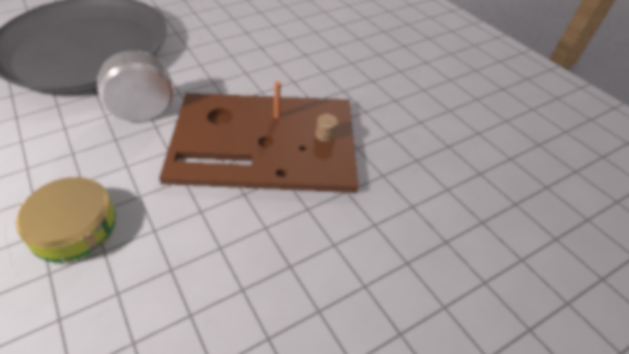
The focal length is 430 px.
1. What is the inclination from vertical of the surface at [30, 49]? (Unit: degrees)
90 deg.
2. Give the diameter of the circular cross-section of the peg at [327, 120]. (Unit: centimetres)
2.3 cm.
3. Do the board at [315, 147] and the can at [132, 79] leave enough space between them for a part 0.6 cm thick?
Yes.
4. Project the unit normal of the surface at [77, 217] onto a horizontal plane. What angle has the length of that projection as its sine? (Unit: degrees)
0 deg.
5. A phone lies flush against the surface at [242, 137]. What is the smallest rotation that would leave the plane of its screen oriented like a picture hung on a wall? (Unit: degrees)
90 deg.
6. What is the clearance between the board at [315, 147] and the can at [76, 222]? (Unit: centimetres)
5.4 cm.
